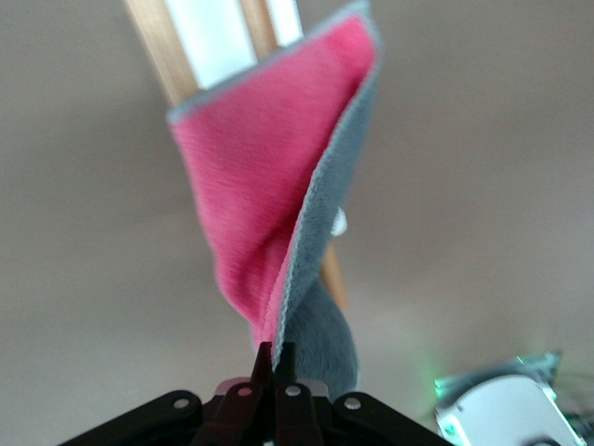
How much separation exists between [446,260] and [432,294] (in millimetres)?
48

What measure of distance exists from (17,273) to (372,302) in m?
0.35

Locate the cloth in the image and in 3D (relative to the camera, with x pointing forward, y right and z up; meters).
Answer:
(264,186), at (0.172, -0.017, 0.019)

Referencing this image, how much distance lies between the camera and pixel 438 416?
1.831 feet

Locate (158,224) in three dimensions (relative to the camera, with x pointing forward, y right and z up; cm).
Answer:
(32.0, -12.6, 0.2)

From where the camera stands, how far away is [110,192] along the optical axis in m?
0.30

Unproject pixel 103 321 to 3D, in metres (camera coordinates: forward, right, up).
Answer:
(0.367, -0.202, -0.097)

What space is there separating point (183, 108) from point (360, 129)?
92mm

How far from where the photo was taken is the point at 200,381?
0.44 metres

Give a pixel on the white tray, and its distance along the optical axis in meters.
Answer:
(218, 38), 0.249 meters

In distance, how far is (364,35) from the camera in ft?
0.63

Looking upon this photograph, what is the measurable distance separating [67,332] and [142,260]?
123 mm

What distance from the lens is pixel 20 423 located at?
424 mm

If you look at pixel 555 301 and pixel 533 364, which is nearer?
pixel 555 301

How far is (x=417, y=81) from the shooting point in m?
0.29

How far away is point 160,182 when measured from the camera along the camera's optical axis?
0.984 feet

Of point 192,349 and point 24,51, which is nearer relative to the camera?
point 24,51

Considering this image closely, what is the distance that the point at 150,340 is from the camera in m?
0.39

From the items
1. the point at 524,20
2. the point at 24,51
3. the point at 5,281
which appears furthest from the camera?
the point at 5,281
